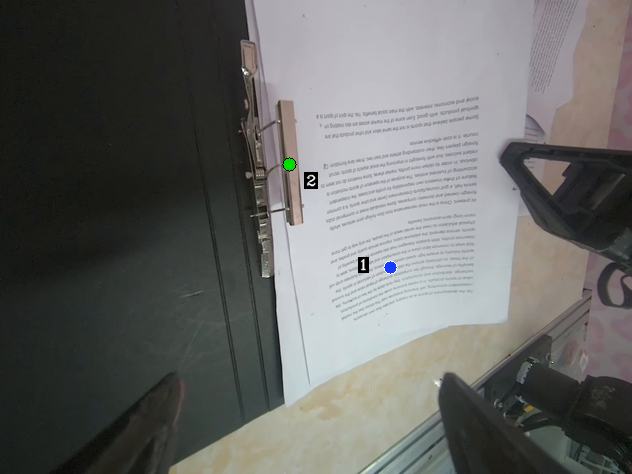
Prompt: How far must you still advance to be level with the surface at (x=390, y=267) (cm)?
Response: Approx. 14.6 centimetres.

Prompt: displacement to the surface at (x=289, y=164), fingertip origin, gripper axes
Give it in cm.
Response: Left: 1.0 centimetres, then up: 5.3 centimetres, then forward: 9.9 centimetres.

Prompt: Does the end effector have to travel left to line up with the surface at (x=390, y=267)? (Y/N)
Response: N.

